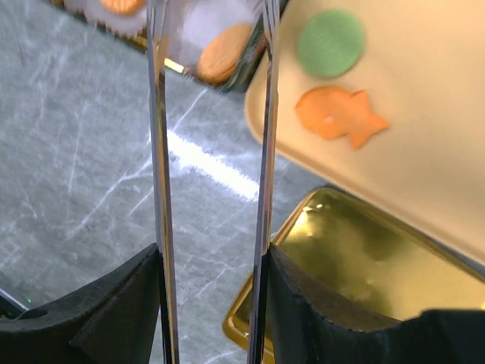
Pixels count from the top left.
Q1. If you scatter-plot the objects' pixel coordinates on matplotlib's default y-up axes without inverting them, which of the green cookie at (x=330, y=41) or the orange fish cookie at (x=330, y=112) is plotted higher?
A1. the orange fish cookie

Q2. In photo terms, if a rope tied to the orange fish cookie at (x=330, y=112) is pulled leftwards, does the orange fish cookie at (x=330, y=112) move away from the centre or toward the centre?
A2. toward the centre

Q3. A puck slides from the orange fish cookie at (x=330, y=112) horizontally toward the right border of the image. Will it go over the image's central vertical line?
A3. no

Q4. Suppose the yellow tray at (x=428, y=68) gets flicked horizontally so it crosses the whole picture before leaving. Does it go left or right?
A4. left

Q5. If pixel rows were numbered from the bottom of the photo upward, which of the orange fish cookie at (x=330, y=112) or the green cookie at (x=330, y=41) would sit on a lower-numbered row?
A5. the orange fish cookie

